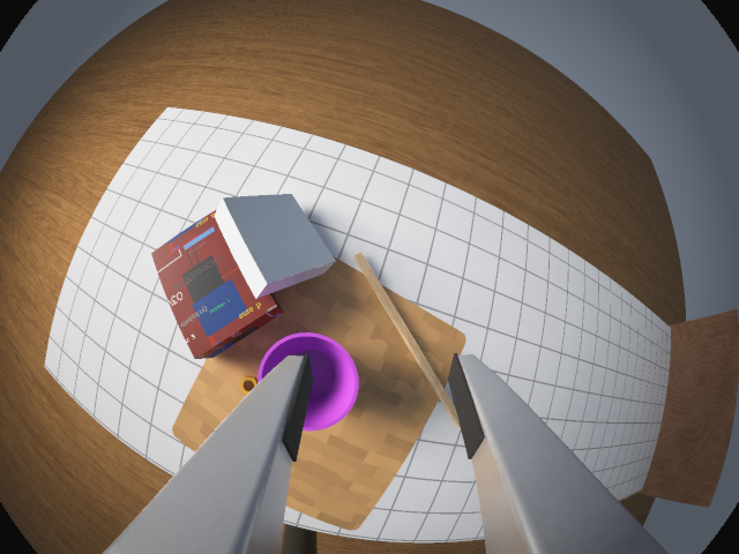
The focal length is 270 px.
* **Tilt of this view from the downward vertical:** 18 deg
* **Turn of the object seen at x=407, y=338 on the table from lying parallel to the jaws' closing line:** 58 deg
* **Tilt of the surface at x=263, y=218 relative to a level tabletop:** 39 deg
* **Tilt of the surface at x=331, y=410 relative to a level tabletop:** 81 deg
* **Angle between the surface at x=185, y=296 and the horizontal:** 0 deg
